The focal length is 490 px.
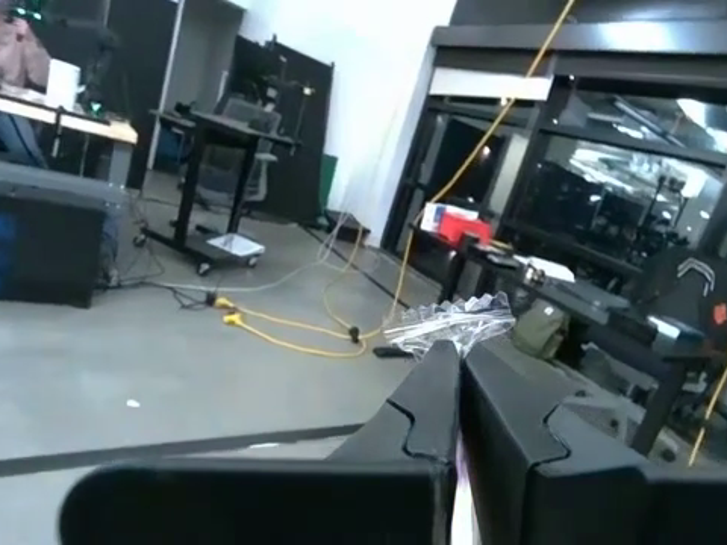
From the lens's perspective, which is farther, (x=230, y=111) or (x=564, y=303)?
(x=230, y=111)

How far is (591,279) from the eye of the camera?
3.600 m

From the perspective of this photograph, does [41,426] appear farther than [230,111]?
No

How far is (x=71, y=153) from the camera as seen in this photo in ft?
8.525

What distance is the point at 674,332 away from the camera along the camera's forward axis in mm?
1919

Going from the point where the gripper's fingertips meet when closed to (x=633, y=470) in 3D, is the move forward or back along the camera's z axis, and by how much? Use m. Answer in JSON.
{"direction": "back", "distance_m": 0.072}

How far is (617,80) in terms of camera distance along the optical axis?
3523 millimetres

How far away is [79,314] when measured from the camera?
2427 millimetres

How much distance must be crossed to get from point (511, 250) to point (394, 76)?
10.264 feet

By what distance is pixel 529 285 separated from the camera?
85.66 inches

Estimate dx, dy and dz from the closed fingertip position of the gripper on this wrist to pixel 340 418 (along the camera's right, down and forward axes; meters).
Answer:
(-0.120, 0.631, 2.086)

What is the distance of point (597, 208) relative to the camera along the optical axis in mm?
3665

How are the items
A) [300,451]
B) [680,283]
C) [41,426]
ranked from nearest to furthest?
1. [41,426]
2. [300,451]
3. [680,283]

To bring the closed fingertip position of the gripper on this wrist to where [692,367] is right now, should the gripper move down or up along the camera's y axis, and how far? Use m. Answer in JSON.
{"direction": "down", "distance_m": 0.353}

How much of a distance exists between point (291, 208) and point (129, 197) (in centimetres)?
273.6

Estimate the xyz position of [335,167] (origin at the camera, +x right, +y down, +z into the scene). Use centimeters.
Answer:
(-29.4, -115.9, 547.4)

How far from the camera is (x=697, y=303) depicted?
2.610 m

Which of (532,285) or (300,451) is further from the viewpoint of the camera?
(532,285)

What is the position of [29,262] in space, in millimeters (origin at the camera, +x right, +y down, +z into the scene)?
(-1509, -44, 2360)

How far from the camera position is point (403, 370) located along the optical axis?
2.829 m

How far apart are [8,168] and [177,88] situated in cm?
278.2

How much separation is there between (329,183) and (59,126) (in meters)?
3.369

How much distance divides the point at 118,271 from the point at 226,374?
43.23 inches

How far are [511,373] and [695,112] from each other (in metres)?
3.956

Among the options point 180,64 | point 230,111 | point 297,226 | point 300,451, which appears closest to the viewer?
point 300,451

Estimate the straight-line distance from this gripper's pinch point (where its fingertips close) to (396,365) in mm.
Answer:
2794

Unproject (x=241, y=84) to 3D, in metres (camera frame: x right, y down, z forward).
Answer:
(-0.811, -1.270, 3.394)
